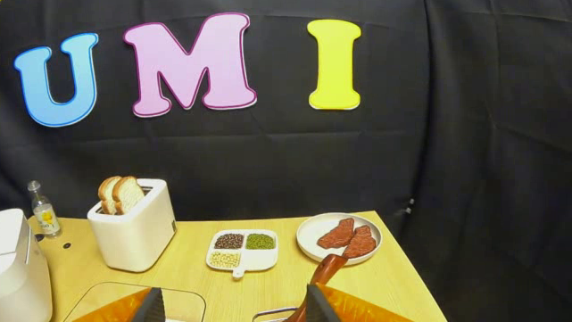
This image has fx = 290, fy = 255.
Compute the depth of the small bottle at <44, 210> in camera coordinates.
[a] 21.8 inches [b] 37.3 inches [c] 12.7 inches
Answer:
a
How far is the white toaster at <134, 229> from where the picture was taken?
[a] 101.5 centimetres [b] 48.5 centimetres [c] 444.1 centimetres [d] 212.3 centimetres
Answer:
b
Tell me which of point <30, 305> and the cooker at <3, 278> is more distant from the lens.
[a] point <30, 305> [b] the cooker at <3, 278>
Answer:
a
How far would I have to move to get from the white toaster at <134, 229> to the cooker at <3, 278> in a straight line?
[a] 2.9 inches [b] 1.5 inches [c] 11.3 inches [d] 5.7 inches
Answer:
c
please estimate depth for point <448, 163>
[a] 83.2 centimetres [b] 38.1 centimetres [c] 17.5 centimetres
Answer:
a
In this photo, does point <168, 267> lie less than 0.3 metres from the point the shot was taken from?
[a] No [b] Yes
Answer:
a
